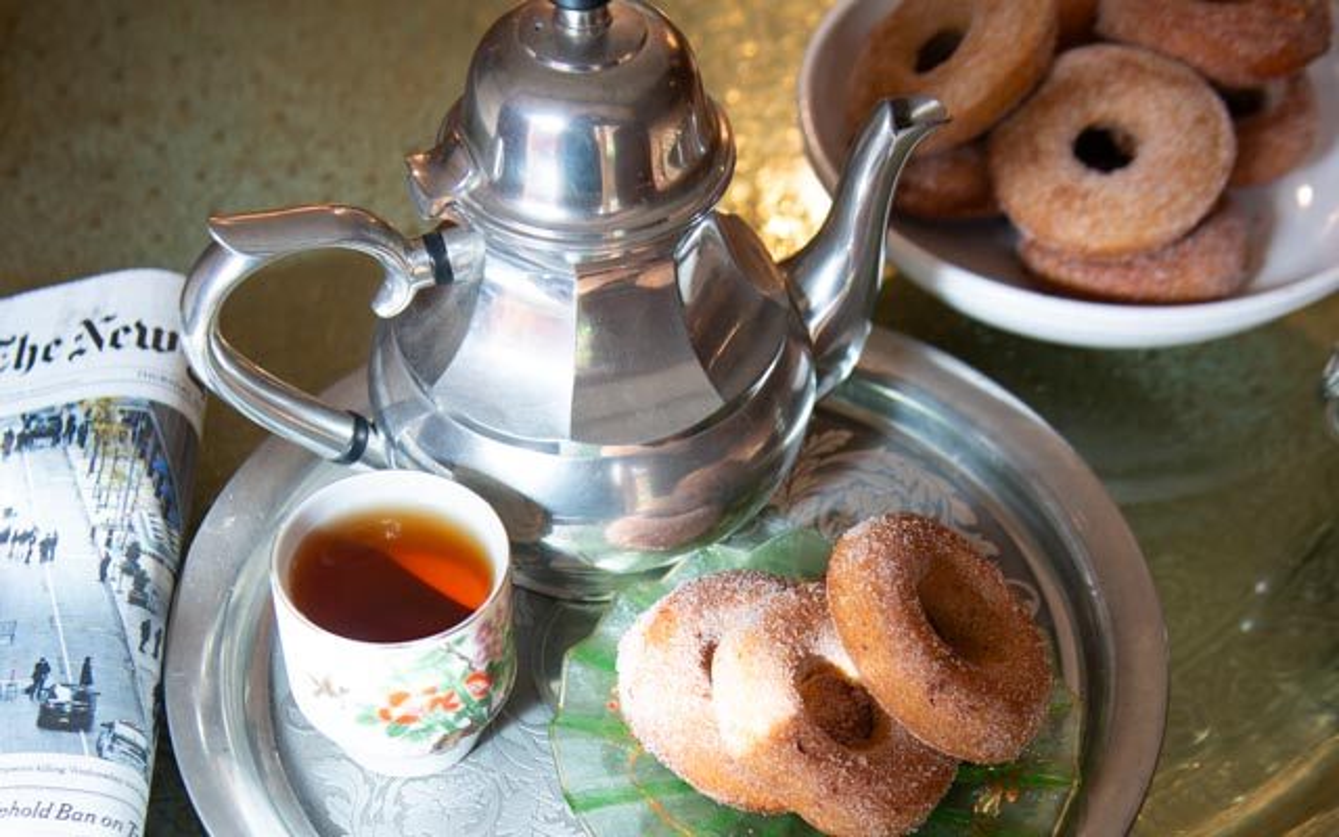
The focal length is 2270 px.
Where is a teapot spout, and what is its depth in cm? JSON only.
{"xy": [856, 237], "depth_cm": 70.6}
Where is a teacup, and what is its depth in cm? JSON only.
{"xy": [400, 672], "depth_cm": 63.2}
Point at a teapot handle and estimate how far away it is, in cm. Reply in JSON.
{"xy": [270, 247], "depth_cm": 63.2}
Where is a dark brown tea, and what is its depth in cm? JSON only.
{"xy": [388, 576], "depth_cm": 67.1}
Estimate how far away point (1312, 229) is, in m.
0.85
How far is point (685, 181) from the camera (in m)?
0.64
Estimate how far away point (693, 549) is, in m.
0.70
